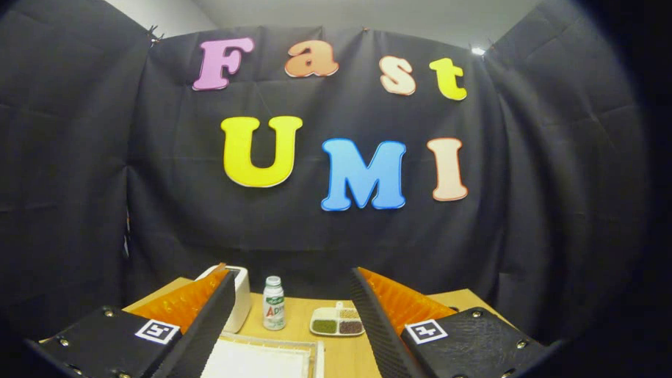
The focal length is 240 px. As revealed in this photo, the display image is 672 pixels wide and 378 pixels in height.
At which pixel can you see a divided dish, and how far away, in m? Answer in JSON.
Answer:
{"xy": [337, 322], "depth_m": 0.596}

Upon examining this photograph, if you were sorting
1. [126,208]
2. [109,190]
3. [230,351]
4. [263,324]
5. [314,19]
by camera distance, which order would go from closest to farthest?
1. [230,351]
2. [263,324]
3. [109,190]
4. [126,208]
5. [314,19]

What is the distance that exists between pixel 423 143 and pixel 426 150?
39 mm

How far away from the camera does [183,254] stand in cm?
81.7

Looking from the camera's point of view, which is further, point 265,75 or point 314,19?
point 314,19

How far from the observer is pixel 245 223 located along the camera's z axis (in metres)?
0.871

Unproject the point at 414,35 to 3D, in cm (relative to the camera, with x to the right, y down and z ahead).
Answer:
(52.3, -103.1, 110.5)

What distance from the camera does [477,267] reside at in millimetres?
955

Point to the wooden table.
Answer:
(347, 376)

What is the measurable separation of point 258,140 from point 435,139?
2.532 feet

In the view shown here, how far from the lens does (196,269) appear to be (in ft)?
2.701

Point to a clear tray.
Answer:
(261, 373)

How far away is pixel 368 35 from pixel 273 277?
130.6cm

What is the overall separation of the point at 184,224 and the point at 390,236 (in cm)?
83.8

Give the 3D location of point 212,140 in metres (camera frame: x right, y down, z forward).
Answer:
(-0.497, -0.226, 0.867)

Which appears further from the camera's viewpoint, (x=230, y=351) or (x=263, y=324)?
(x=263, y=324)

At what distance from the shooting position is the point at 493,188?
38.69 inches

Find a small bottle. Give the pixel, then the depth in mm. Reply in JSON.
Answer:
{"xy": [274, 303], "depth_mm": 511}

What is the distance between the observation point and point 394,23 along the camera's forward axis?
1.745 metres

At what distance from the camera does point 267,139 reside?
90.5 cm

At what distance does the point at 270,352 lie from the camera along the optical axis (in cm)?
42.3
